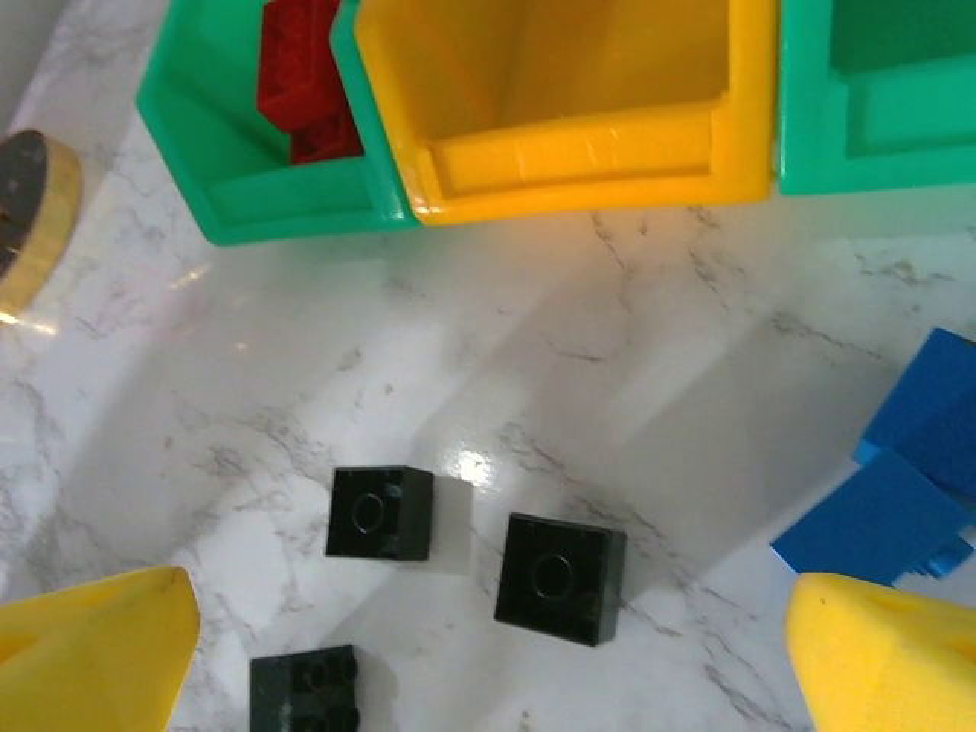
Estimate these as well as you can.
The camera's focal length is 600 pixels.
(1) Does a band rising from the image's bottom edge touch the blue brick at (886, 525) before it touches the red lego at (299, 87)?
Solution: yes
(2) Were the two exactly the same model, which would appear bigger in this gripper's view, the red lego at (299, 87) or the blue brick at (886, 525)?
Solution: the blue brick
(3) To bring the camera into contact with one of the red lego at (299, 87) or the blue brick at (886, 525), which needs more travel?
Solution: the red lego
(4) Scanning the picture right to left like Arabic text, which would you reach first, the red lego at (299, 87) or the blue brick at (886, 525)?
Solution: the blue brick
(5) Which side of the blue brick at (886, 525), left or right from the camera's view, can a gripper come in from sideways with no risk of bumping the red lego at (299, 87)?
Solution: right
